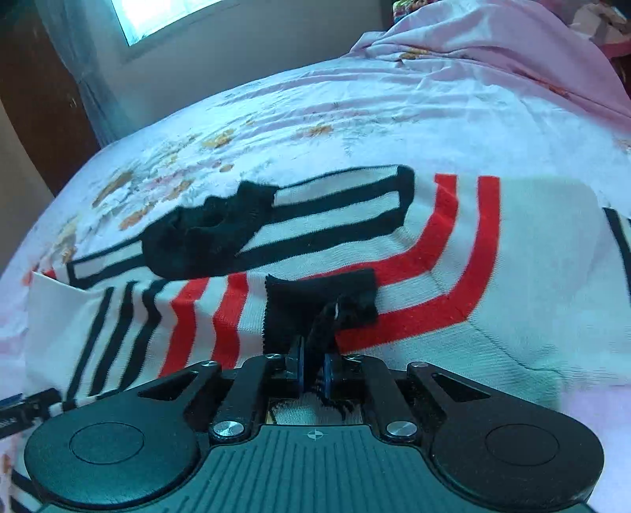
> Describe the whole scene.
A white knit garment with black and red stripes lies on a bed covered with a pale, floral-patterned sheet. A dark two-fingered gripper is at the bottom of the view, close to the garment. A bright window and a curtain are in the background.
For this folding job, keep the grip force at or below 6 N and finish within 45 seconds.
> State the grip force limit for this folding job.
The grip force must stay at or below 6 N.
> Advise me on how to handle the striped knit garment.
Pinch the knit gently and move it slowly so the fabric doesn't stretch or snag.
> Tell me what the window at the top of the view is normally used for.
It lets daylight into the room.
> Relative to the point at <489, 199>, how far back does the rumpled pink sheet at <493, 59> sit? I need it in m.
Measured from the camera, the rumpled pink sheet at <493, 59> sits behind the point at <489, 199> by 0.177 meters.
